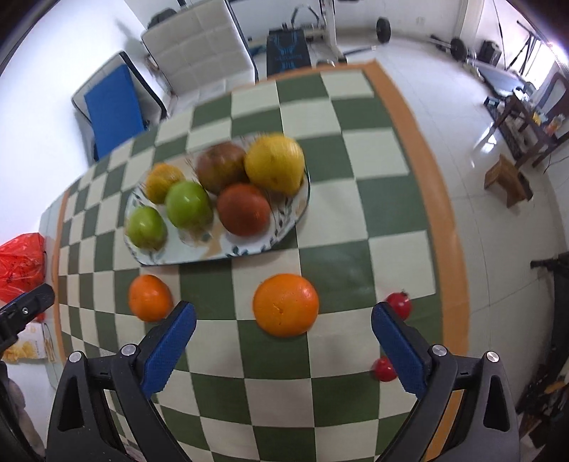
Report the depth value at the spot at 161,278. 27.0 cm
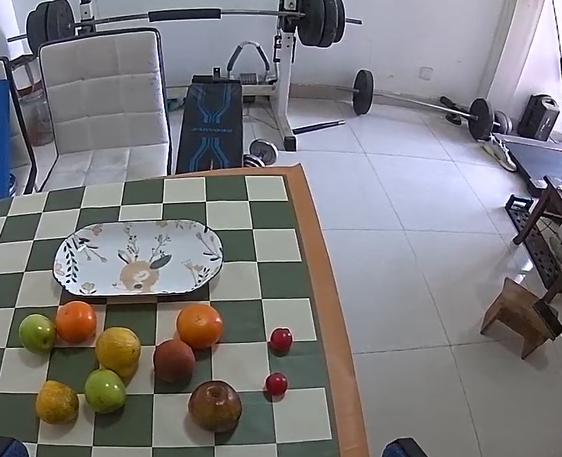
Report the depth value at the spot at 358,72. 251.4 cm
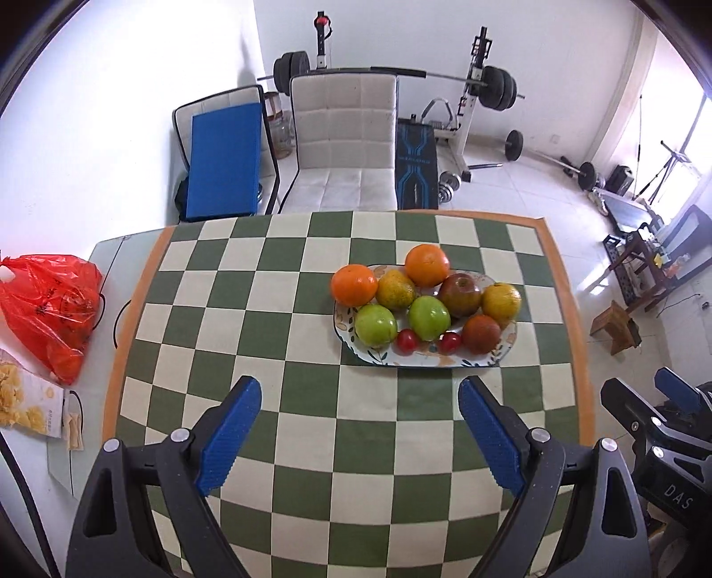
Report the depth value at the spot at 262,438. 32.1 cm
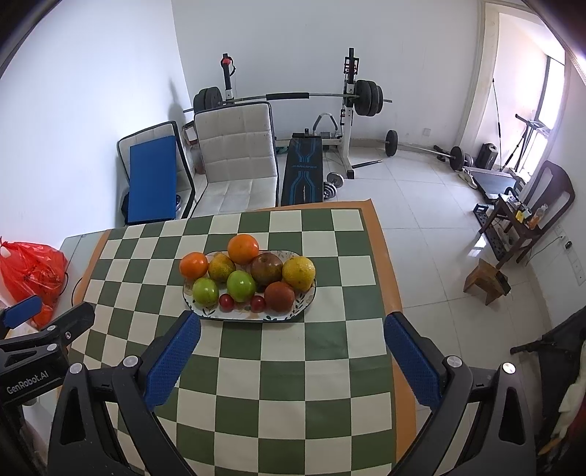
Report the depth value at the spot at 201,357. 37.1 cm
